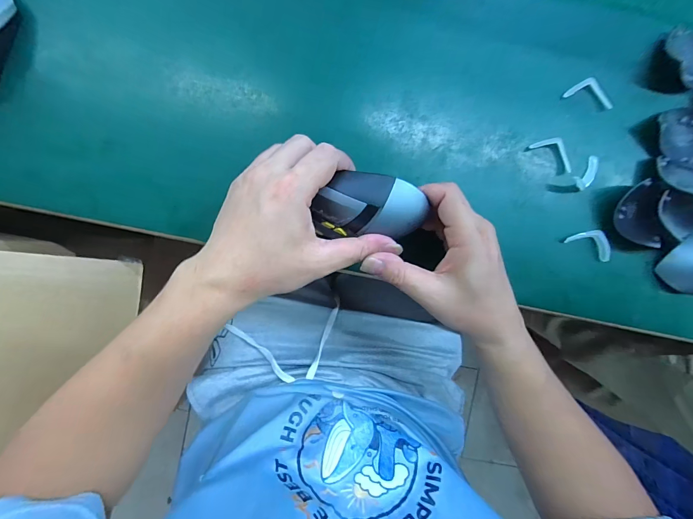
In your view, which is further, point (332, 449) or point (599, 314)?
point (599, 314)

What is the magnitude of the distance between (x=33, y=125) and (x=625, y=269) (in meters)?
0.585

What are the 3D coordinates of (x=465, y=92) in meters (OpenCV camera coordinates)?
(0.115, -0.162, 0.320)

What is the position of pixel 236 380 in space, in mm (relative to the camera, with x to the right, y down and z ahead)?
(-139, 152, 415)

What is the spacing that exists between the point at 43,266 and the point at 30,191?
8.4cm

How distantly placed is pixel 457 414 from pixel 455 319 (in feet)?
0.842

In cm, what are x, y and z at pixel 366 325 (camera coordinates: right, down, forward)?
(2.8, 9.1, 45.5)

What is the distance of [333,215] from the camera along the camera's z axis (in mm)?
260

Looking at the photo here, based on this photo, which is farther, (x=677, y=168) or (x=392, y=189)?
(x=677, y=168)

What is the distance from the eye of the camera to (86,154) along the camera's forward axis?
0.305 meters

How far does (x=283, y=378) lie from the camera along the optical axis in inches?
15.79

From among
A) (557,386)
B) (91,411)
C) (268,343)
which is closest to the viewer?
(91,411)

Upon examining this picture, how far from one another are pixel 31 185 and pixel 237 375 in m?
0.291

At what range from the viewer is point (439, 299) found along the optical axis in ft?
0.852

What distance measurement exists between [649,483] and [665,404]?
1.998 ft

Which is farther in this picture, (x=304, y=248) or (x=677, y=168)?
(x=677, y=168)

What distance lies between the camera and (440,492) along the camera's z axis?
0.279 metres

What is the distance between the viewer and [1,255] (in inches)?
10.53

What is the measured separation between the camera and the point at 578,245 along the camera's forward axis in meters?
0.332

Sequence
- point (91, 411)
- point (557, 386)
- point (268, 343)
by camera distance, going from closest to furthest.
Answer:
point (91, 411)
point (557, 386)
point (268, 343)

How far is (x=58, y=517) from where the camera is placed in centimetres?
20.2

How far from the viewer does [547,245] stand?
1.098 feet

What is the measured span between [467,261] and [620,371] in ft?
1.411
